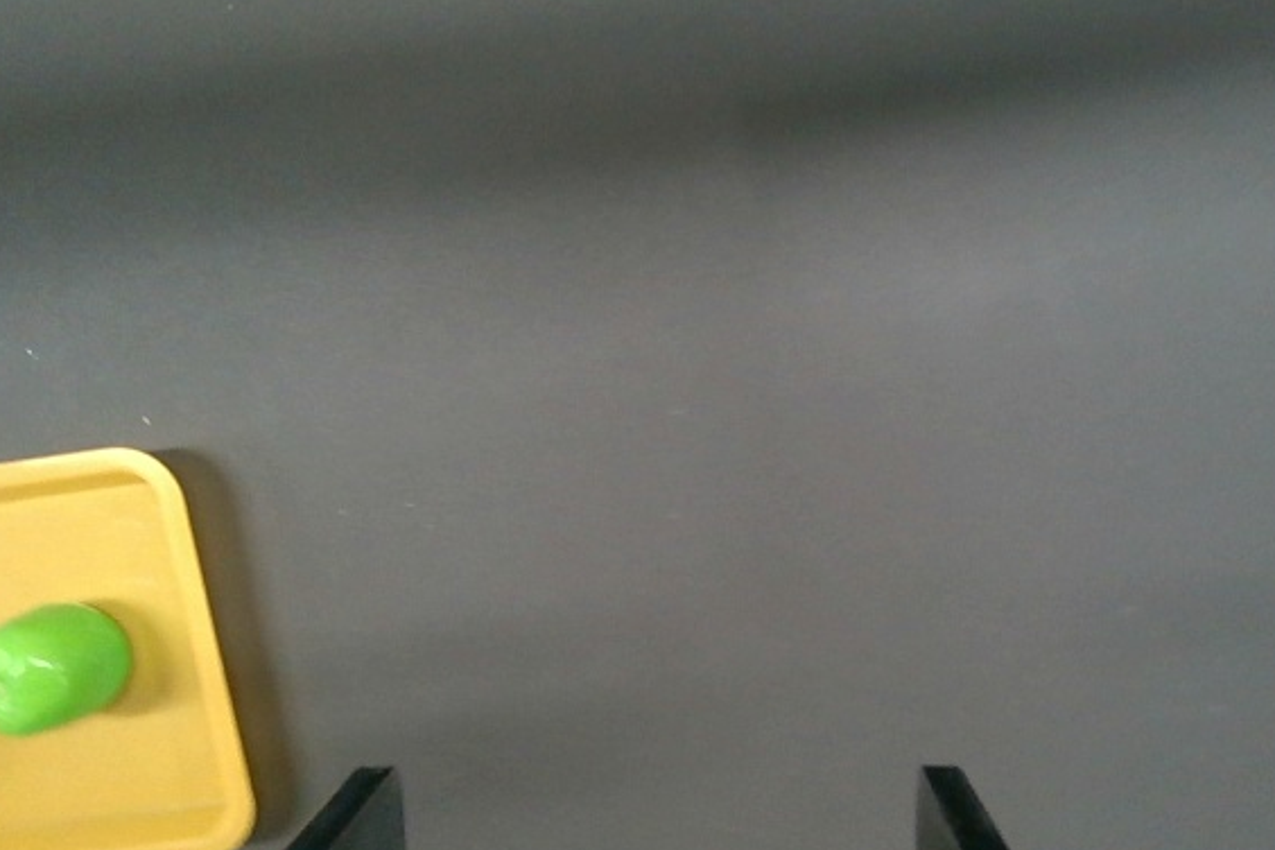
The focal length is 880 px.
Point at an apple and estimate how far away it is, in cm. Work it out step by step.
Location: (50, 665)
Endpoints: (25, 613), (67, 725)
Size in the image = √((67 - 25)² + (725 - 613)²) = 120 px
Real size ≈ 7.1 cm
Depth = focal length · real size / size in the image = 880 · 7.1 / 120 = 52.1 cm
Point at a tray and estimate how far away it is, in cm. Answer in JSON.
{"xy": [209, 690], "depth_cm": 53.0}
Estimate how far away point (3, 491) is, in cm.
52.9
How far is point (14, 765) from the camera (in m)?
0.567
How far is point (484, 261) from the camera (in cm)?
52.0
